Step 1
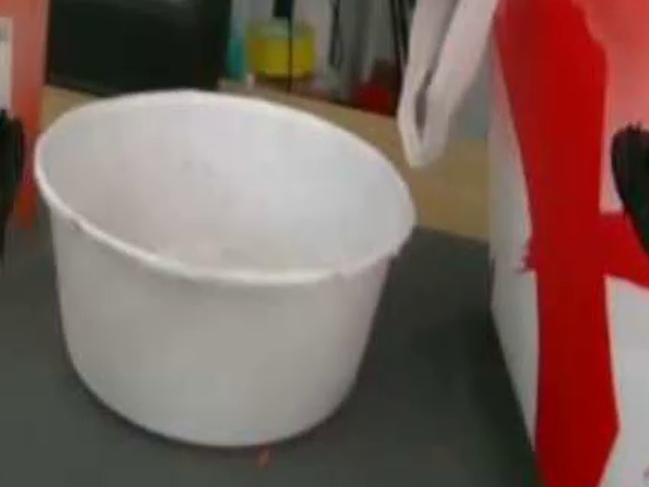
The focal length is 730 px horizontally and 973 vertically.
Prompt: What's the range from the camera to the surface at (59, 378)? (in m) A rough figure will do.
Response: 0.43m

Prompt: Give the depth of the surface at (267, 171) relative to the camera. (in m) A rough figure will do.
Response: 0.55m

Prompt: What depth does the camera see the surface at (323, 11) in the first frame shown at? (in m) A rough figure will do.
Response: 1.97m

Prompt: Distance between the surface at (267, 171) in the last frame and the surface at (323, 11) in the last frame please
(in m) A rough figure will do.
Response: 1.49m

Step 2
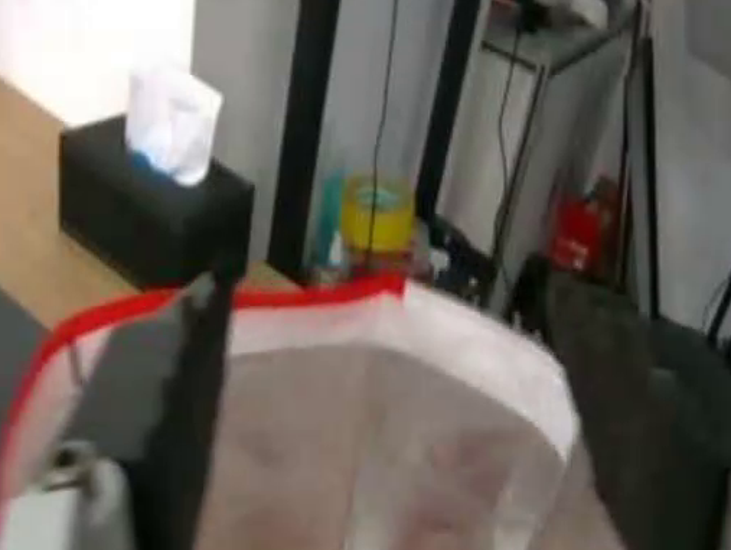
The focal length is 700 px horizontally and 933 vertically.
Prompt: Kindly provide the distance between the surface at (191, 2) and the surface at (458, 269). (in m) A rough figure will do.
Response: 0.72m

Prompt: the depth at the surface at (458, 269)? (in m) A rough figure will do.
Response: 1.42m

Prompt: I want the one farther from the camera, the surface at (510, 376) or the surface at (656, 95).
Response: The surface at (656, 95)

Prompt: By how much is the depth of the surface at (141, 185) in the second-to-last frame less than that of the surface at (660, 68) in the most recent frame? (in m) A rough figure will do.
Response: 2.14m

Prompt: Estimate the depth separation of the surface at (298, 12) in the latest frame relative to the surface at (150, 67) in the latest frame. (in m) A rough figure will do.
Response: 0.14m

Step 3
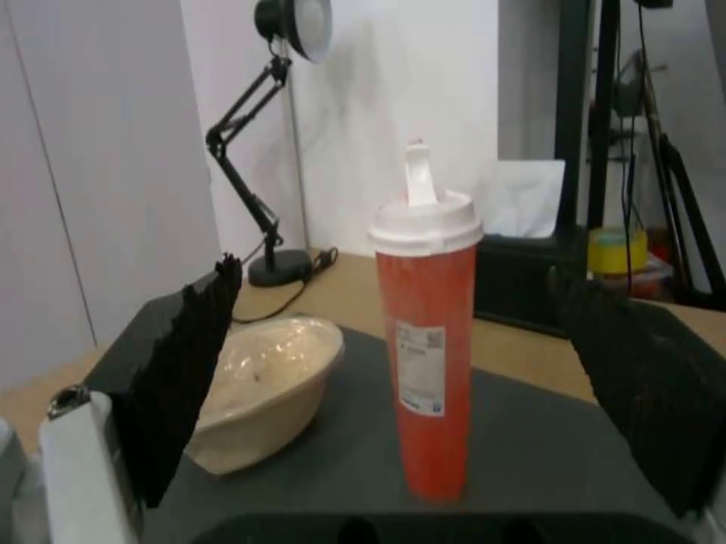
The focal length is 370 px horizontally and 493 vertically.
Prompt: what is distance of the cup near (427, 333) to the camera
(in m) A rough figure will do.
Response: 0.27m

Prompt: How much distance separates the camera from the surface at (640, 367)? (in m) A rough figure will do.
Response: 0.09m

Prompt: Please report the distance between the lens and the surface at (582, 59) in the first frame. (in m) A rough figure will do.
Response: 0.33m

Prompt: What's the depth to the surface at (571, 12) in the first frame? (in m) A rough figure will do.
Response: 0.33m

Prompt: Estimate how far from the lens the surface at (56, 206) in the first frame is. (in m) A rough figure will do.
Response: 0.37m

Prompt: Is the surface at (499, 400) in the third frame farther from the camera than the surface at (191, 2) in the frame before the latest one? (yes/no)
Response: No

